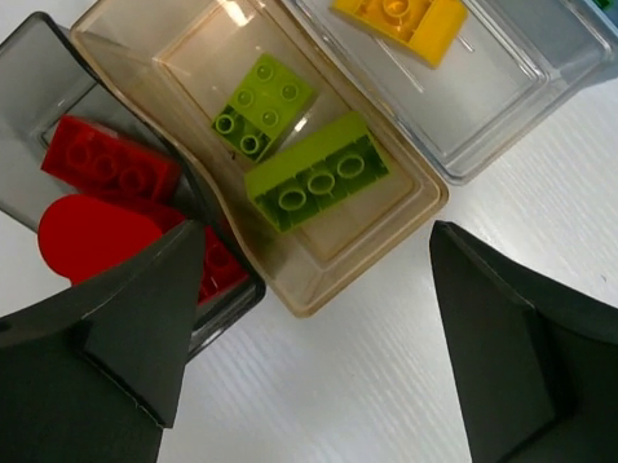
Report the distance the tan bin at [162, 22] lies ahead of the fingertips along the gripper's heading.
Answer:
14.0cm
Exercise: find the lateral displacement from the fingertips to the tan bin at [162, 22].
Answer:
Left: 7.9cm
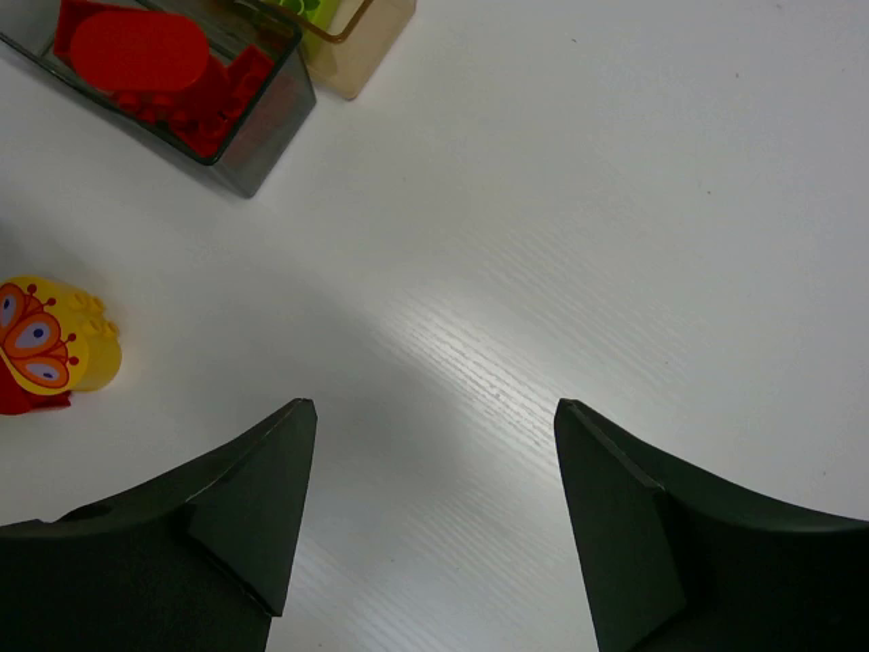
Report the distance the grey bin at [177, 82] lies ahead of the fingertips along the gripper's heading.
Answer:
17.3cm
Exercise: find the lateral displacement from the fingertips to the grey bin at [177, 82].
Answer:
Left: 12.2cm
